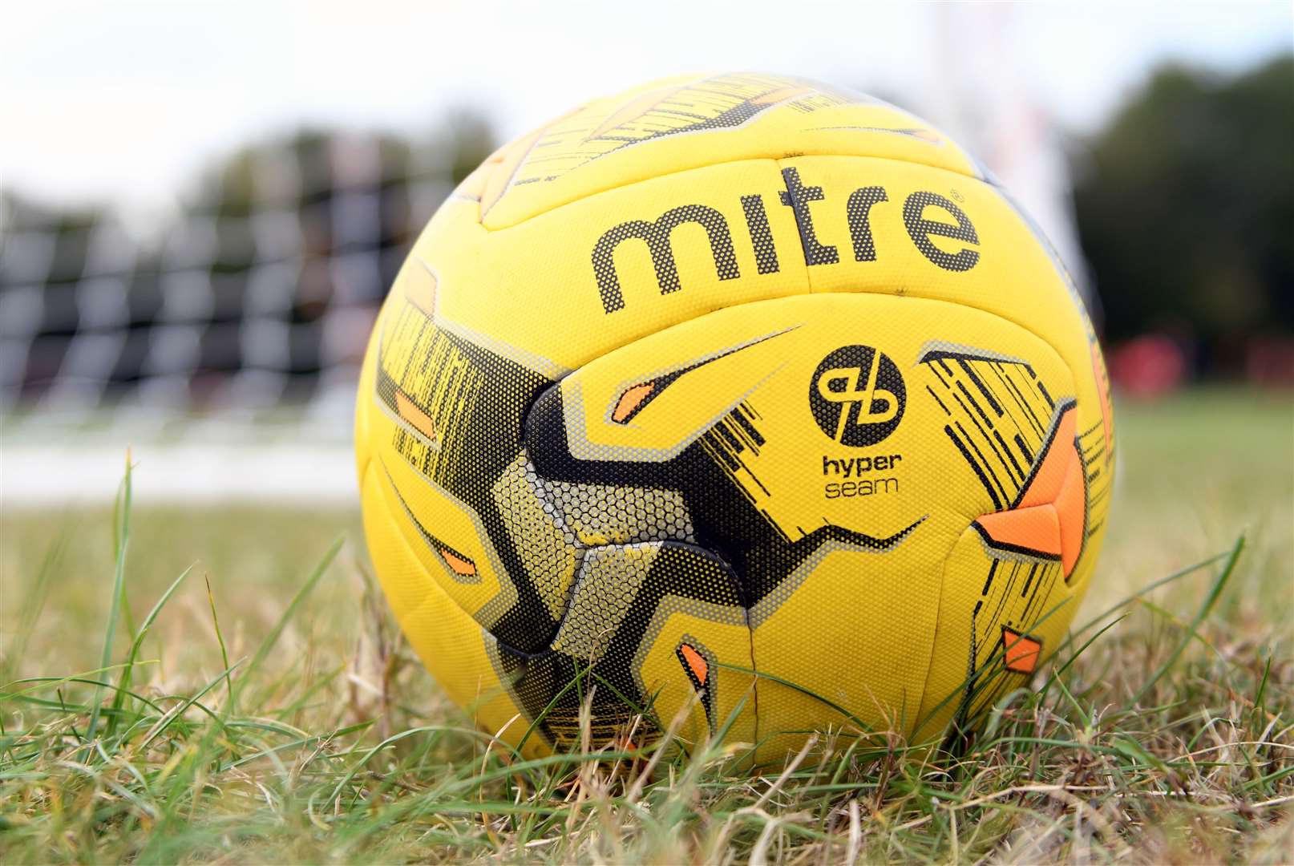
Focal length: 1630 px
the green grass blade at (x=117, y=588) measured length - 89 mm.
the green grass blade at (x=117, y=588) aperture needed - 3 mm.
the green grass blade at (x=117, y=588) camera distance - 482 mm.
